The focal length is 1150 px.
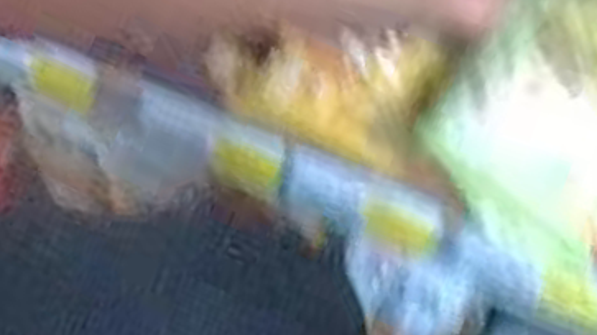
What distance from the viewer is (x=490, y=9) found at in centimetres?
42.6

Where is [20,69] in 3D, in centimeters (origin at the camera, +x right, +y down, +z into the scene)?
(-15.2, -5.3, 61.8)

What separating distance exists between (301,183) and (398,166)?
0.06m

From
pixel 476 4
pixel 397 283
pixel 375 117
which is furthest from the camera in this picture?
pixel 397 283

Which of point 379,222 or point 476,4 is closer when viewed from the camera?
point 476,4

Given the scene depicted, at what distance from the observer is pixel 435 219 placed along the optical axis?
0.58 metres

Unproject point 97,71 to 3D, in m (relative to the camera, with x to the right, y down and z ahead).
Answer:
(-0.105, -0.050, 0.598)

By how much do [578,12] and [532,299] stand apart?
0.22m

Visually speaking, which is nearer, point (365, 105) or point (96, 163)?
point (365, 105)

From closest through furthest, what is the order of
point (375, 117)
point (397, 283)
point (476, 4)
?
point (476, 4) < point (375, 117) < point (397, 283)

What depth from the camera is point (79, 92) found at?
61.2 centimetres

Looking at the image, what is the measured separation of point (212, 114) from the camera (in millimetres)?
589

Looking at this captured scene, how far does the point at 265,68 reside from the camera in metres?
0.55

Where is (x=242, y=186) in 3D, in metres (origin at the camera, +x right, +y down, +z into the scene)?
(-0.030, 0.010, 0.610)

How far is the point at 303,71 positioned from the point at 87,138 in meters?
0.24

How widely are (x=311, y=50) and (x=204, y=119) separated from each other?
0.08 metres

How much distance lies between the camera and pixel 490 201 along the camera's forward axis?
1.501 ft

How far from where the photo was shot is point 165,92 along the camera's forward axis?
1.938 feet

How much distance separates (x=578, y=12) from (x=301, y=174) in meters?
0.20

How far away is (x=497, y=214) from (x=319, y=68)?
0.13m

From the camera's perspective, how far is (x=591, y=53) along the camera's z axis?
1.442 ft

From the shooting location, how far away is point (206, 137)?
600 mm

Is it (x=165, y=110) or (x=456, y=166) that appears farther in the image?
(x=165, y=110)
